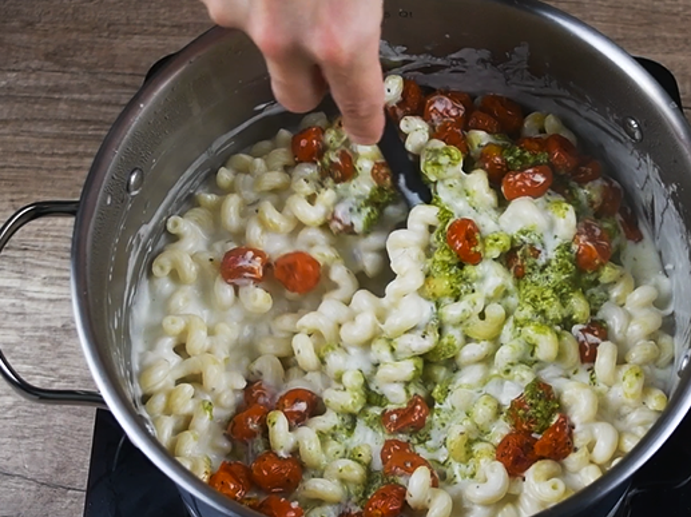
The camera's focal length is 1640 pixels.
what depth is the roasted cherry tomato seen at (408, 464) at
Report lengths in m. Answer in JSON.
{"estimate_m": 0.822}
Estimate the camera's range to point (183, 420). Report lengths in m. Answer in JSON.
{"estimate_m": 0.844}
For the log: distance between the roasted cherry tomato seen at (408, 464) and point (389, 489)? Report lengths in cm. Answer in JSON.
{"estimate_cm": 1.8}
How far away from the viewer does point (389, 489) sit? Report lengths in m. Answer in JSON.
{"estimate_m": 0.813}
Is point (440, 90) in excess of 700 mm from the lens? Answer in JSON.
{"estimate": true}
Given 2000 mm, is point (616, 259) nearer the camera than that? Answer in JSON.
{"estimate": true}
